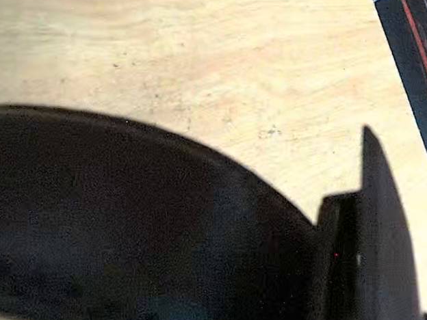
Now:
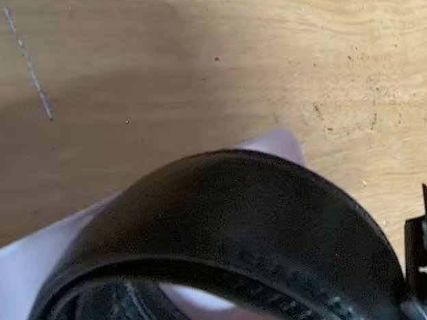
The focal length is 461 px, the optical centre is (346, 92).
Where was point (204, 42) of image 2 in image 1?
out of view
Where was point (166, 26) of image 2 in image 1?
out of view
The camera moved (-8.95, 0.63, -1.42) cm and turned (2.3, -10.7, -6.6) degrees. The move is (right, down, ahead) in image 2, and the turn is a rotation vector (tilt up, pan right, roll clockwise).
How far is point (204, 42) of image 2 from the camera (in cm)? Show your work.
Same point in image 1: out of view, so can't triangulate
Depth ≈ 26.3 cm
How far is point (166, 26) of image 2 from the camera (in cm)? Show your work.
Same point in image 1: out of view, so can't triangulate
Depth ≈ 25.1 cm
